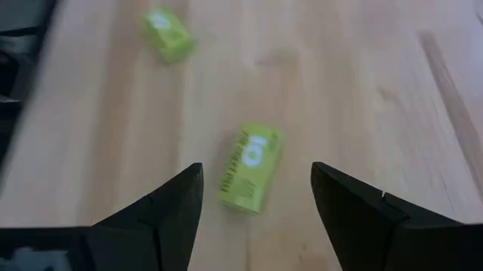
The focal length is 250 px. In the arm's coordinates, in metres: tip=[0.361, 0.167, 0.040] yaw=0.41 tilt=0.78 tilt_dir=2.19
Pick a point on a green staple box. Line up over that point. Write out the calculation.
Green staple box: at (255, 153)
Going straight down, the gripper lands at: (272, 195)
Offset right in the picture ~ -0.009 m
Offset up in the picture ~ 0.022 m
Picture right, in the arm's axes = (cos(yaw), sin(yaw)) = (cos(0.41), sin(0.41)) = (0.917, 0.399)
Picture up, in the arm's axes = (-sin(yaw), cos(yaw)) = (-0.399, 0.917)
Move = offset right * picture right + offset up * picture up = -0.009 * (0.917, 0.399) + 0.022 * (-0.399, 0.917) = (-0.017, 0.017) m
Goal = tip + move = (0.361, 0.167) + (-0.017, 0.017) = (0.344, 0.184) m
Length of the move = sqrt((-0.017)**2 + 0.017**2) = 0.024 m
Lined up already (within 0.02 m)? 0.024 >= 0.02, so no
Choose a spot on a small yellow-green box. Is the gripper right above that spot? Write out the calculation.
Small yellow-green box: at (170, 36)
Going straight down, the gripper lands at: (272, 195)
Offset right in the picture ~ -0.074 m
Offset up in the picture ~ 0.124 m
Picture right, in the arm's axes = (cos(yaw), sin(yaw)) = (cos(0.41), sin(0.41)) = (0.917, 0.399)
Picture up, in the arm's axes = (-sin(yaw), cos(yaw)) = (-0.399, 0.917)
Move = offset right * picture right + offset up * picture up = -0.074 * (0.917, 0.399) + 0.124 * (-0.399, 0.917) = (-0.117, 0.084) m
Goal = tip + move = (0.361, 0.167) + (-0.117, 0.084) = (0.244, 0.251) m
Length of the move = sqrt((-0.117)**2 + 0.084**2) = 0.144 m
Lined up (within 0.02 m)? 0.144 >= 0.02, so no
